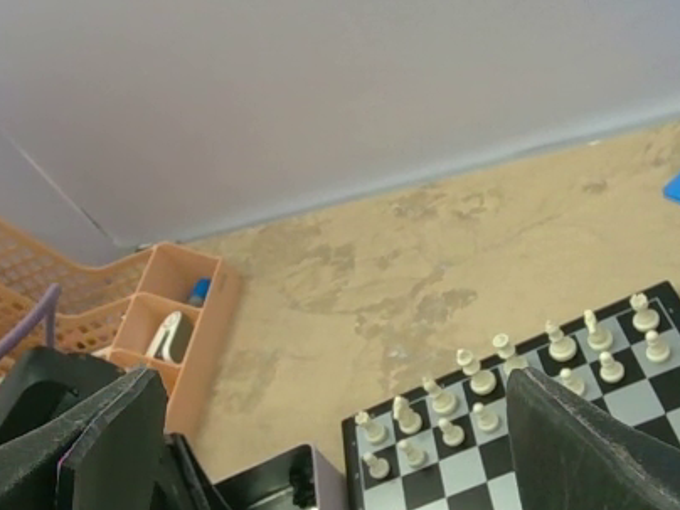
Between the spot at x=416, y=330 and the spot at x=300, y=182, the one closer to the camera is the spot at x=416, y=330.
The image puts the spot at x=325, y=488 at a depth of 0.537 meters.
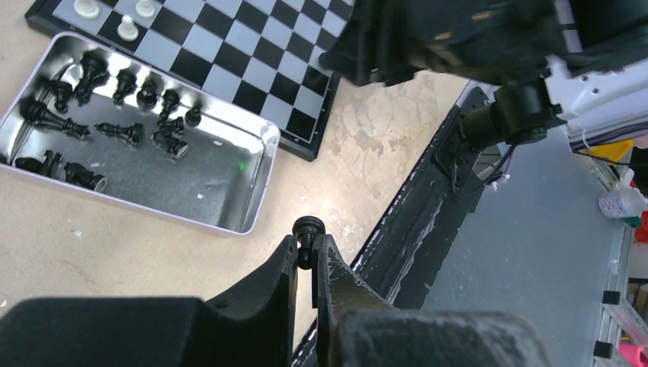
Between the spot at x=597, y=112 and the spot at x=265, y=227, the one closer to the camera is the spot at x=265, y=227.
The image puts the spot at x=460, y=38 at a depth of 0.187 meters.
